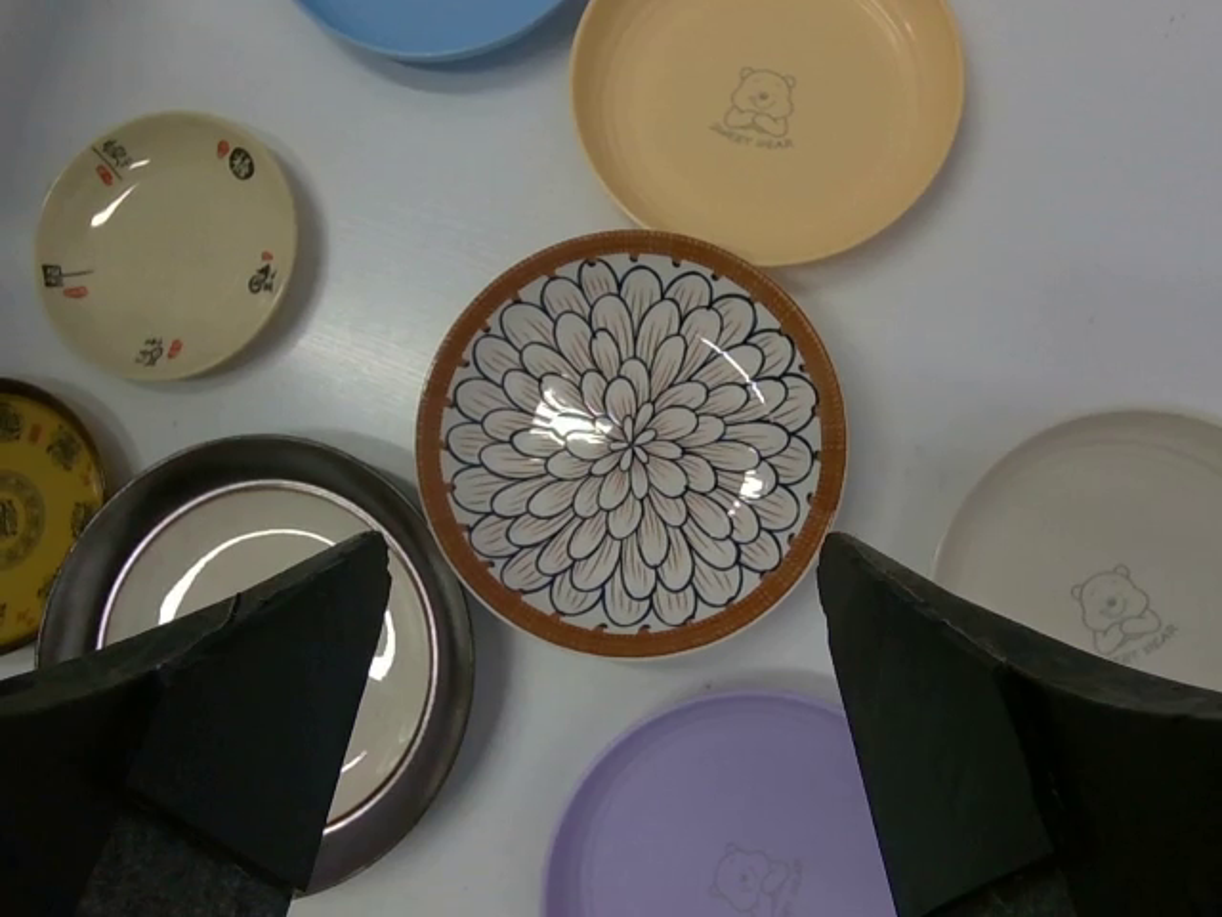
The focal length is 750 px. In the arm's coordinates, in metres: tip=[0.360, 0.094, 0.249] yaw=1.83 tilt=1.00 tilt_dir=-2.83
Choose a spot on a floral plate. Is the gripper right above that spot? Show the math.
Floral plate: at (631, 440)
Going straight down, the gripper lands at: (658, 547)
Error right in the picture: about -0.015 m
Error up in the picture: about 0.055 m
Picture right, in the arm's axes = (cos(yaw), sin(yaw)) = (cos(1.83), sin(1.83)) = (-0.256, 0.967)
Picture up, in the arm's axes = (-sin(yaw), cos(yaw)) = (-0.967, -0.256)
Move = error right * picture right + error up * picture up = -0.015 * (-0.256, 0.967) + 0.055 * (-0.967, -0.256) = (-0.049, -0.029) m
Goal = tip + move = (0.360, 0.094) + (-0.049, -0.029) = (0.311, 0.065) m
Distance to move = sqrt((-0.049)^2 + (-0.029)^2) = 0.057 m
Lined up (within 0.02 m)? 0.057 >= 0.02, so no
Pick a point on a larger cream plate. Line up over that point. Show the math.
Larger cream plate: at (1108, 554)
Going straight down, the gripper lands at: (658, 547)
Error right in the picture: about 0.220 m
Error up in the picture: about -0.005 m
Picture right, in the arm's axes = (cos(yaw), sin(yaw)) = (cos(1.83), sin(1.83)) = (-0.256, 0.967)
Picture up, in the arm's axes = (-sin(yaw), cos(yaw)) = (-0.967, -0.256)
Move = error right * picture right + error up * picture up = 0.220 * (-0.256, 0.967) + (-0.005) * (-0.967, -0.256) = (-0.051, 0.214) m
Goal = tip + move = (0.360, 0.094) + (-0.051, 0.214) = (0.309, 0.308) m
Distance to move = sqrt((-0.051)^2 + 0.214^2) = 0.220 m
Already lined up (within 0.02 m)? 0.220 >= 0.02, so no
